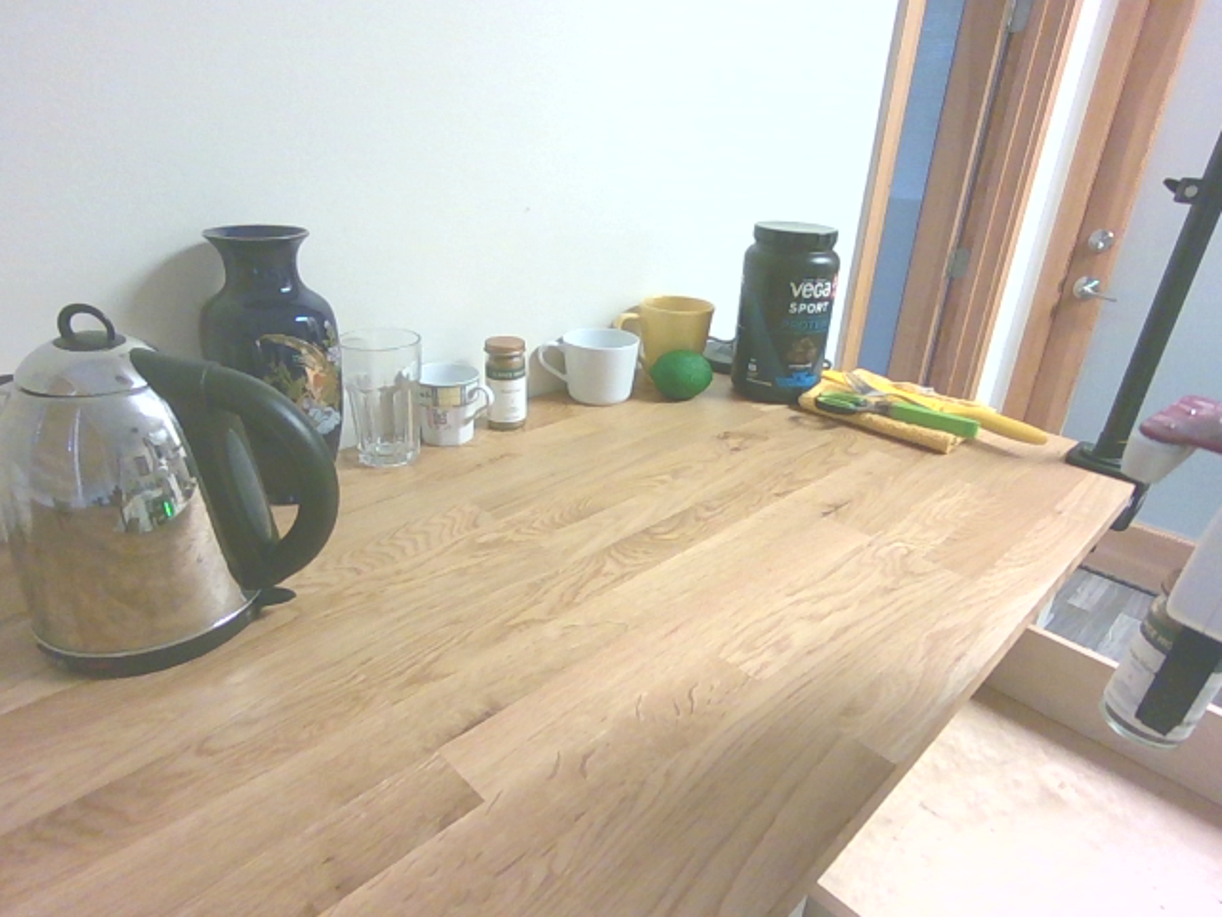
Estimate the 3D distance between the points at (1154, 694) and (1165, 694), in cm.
0.6
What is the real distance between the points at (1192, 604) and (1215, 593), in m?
0.011
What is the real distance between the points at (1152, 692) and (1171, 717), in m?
0.016
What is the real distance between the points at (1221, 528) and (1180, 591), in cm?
3.5
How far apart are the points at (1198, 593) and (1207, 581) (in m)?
0.007
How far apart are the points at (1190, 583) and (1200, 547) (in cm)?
1.8
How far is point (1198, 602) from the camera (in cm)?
35.0
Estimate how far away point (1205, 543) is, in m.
0.345
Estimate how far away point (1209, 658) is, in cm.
40.6
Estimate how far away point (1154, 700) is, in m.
0.438
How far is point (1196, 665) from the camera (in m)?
0.413
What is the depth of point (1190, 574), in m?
0.350
